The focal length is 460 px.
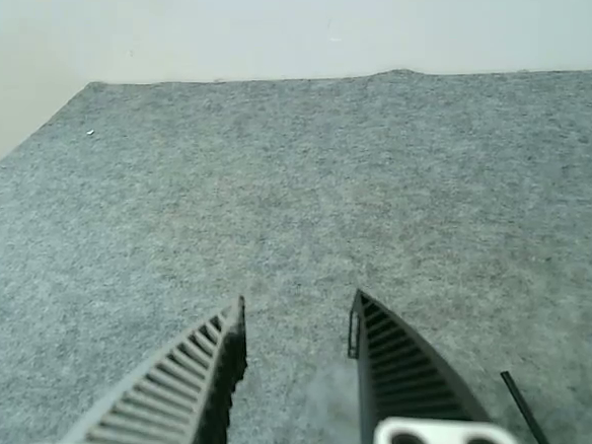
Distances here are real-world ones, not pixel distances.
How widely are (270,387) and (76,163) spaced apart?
304mm

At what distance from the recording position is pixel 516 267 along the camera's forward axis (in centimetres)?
25.6

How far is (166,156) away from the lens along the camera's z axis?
1.329 feet

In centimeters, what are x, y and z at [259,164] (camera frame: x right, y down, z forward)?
(-3.0, -4.7, 37.2)

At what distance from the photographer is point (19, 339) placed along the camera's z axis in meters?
0.279

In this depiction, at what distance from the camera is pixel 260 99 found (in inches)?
17.83

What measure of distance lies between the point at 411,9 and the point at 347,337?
0.300m

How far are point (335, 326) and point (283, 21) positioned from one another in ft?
1.037

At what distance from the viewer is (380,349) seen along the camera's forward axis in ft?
0.353

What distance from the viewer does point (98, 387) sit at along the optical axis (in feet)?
0.800

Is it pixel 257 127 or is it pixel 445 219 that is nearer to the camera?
pixel 445 219

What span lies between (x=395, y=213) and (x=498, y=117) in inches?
5.31

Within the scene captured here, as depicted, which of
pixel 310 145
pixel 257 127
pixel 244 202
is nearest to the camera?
pixel 244 202

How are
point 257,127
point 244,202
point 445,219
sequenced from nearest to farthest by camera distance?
point 445,219
point 244,202
point 257,127

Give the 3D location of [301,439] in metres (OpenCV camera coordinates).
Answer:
(0.003, 0.098, 0.206)

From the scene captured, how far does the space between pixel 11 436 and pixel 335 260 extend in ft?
0.648

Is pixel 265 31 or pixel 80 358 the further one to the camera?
pixel 265 31

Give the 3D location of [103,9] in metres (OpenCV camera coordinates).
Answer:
(-0.203, -0.224, 0.487)

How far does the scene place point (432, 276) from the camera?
0.261 m

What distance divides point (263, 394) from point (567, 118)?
0.301 metres

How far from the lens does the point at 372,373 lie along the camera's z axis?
10.0 centimetres

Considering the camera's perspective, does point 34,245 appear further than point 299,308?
Yes

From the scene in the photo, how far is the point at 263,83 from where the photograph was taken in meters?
0.478
